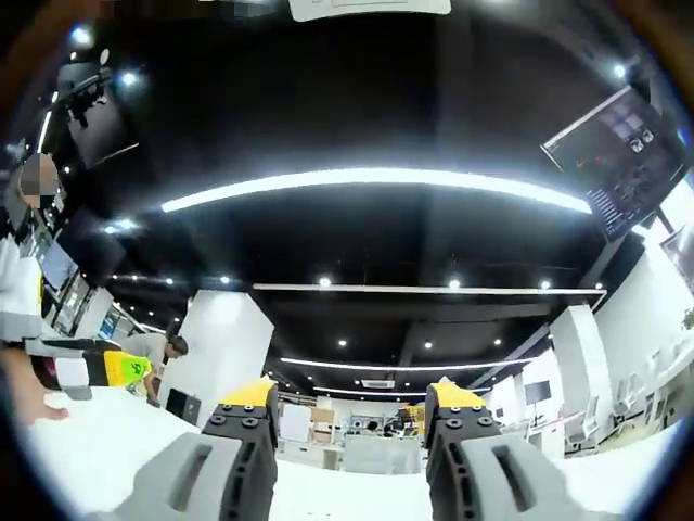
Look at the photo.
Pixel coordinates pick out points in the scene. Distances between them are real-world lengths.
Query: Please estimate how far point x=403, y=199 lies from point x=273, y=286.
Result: Roughly 2.1m
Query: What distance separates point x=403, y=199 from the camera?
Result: Roughly 2.3m
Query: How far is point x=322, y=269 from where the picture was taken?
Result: Roughly 3.4m
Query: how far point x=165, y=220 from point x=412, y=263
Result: Roughly 3.7m
